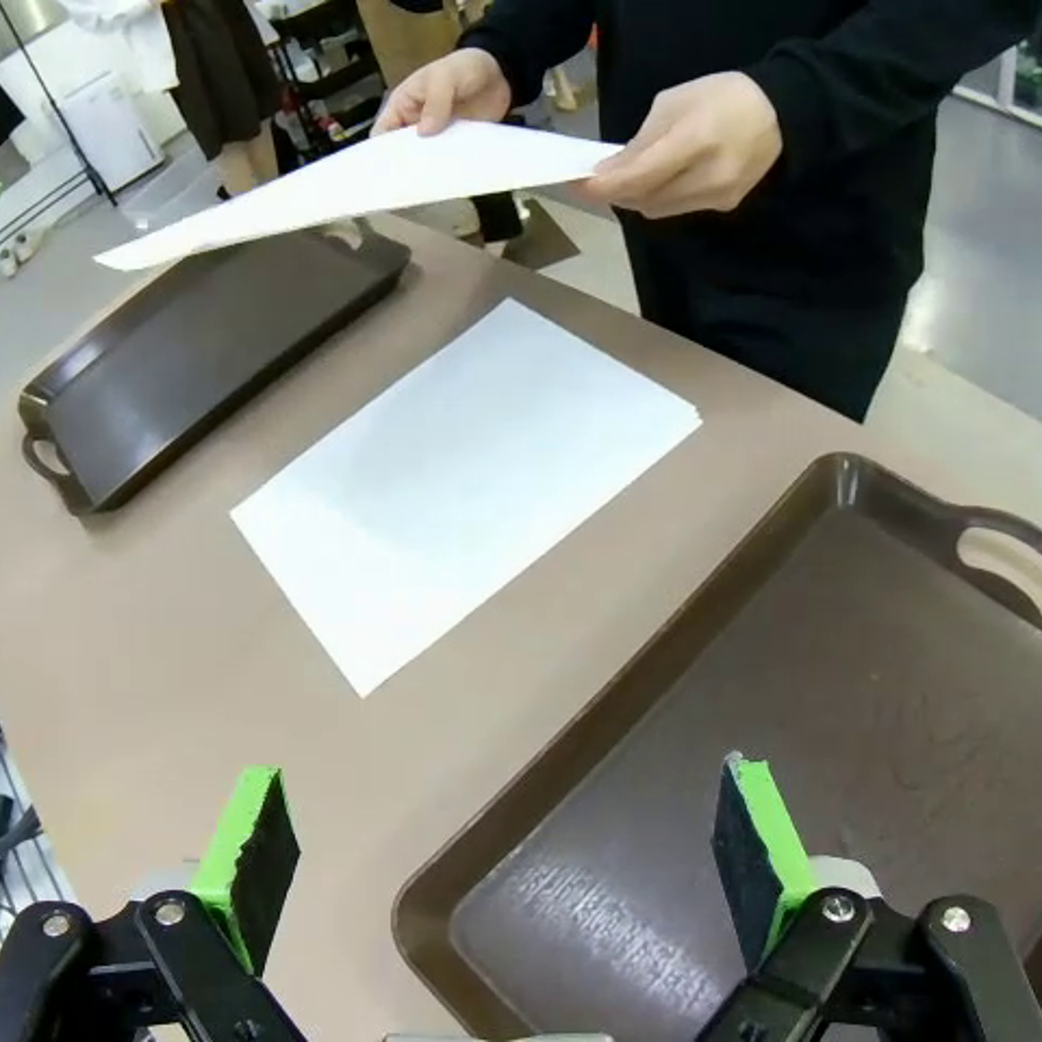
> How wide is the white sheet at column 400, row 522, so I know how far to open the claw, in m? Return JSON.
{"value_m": 0.300}
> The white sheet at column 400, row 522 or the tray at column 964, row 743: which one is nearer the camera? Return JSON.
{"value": "tray"}
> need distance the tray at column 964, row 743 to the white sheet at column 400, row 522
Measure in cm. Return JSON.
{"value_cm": 38.8}
